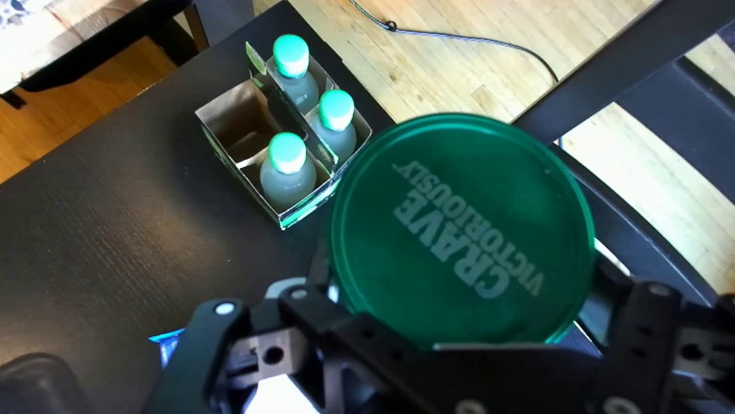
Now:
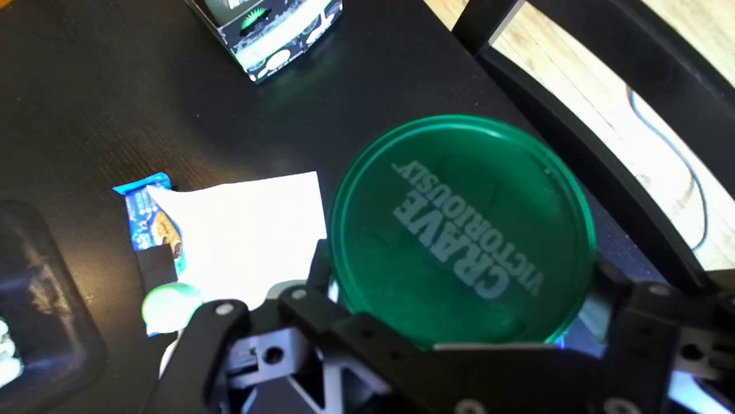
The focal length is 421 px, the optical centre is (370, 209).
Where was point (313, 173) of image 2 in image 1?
hidden
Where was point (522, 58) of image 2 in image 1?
hidden
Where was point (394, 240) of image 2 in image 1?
moved
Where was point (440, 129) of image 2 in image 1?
moved
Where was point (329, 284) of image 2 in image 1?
on the gripper
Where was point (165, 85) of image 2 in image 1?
[198, 233]
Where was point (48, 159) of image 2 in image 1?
[78, 309]
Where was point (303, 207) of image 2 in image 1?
hidden
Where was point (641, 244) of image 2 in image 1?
hidden
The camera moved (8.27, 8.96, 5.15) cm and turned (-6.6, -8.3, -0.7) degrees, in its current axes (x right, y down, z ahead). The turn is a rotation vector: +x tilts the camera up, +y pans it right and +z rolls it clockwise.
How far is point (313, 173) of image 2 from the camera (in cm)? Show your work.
Match in image 1: hidden, so can't triangulate
Depth by eye ≈ 40.0 cm
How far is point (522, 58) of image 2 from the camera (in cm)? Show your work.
Match in image 1: hidden, so can't triangulate
Depth by eye ≈ 128.2 cm
